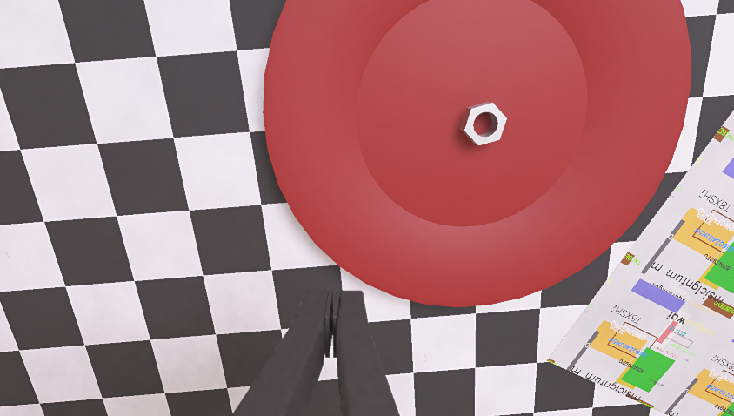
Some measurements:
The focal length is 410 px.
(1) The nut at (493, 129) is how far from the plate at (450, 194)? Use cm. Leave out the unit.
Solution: 4.2
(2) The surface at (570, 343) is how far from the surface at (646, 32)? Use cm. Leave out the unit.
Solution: 18.7
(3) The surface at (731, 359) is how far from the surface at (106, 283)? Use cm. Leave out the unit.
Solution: 40.7
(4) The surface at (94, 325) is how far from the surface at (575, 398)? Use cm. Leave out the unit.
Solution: 31.8
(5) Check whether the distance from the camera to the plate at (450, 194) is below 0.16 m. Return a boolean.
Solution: False
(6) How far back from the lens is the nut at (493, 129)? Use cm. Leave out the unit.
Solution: 21.2
